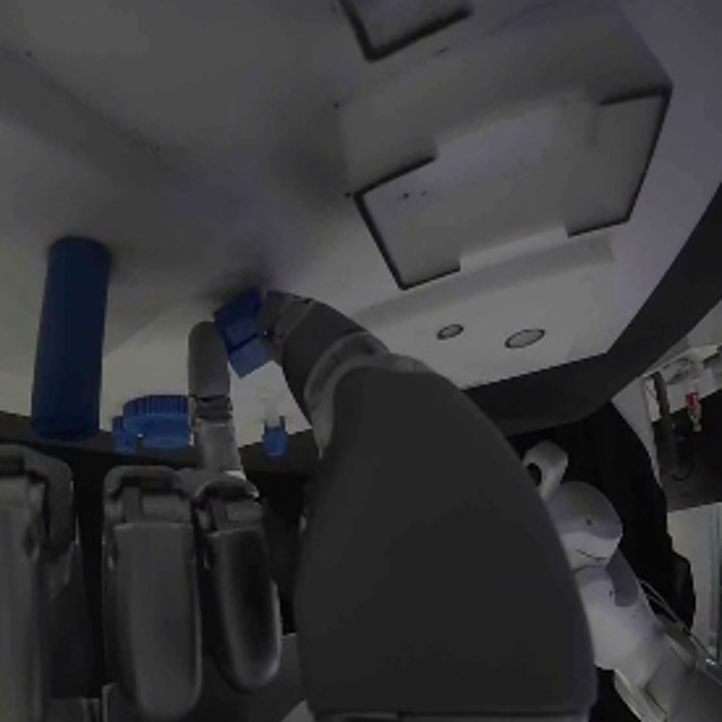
Range to the blue cylinder seen at 69,330, in centimetres? Roughly is fine.
~6 cm
Need depth of the spot at 158,158 from the camera. Use centimetres. Roughly is fine.
~7 cm
How much larger is the depth of the spot at 213,294 than that of the spot at 171,275, in centimetres? Roughly is fine.
~4 cm
Taking depth into account, what's the distance between the blue cylinder seen at 69,330 and the spot at 286,197, in centimetres? Roughly is fine.
~6 cm
camera to the spot at 529,252 distance pls
Use centimetres. Roughly is fine.
~13 cm
